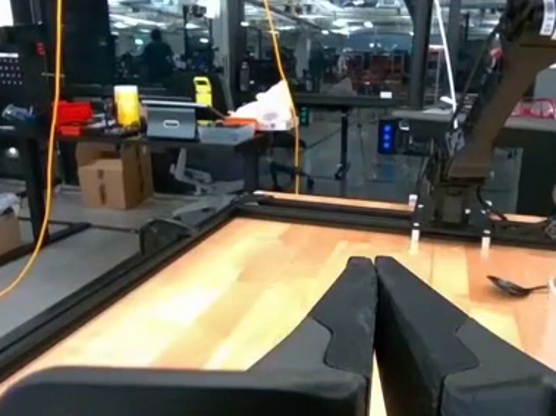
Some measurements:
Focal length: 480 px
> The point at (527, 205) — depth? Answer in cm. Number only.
111.4
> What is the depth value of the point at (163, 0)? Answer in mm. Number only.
3511
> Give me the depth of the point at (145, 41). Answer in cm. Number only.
358.8
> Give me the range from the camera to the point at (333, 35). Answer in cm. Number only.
336.2
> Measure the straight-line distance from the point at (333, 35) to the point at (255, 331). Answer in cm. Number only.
321.6
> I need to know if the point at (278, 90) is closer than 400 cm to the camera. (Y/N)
Y.
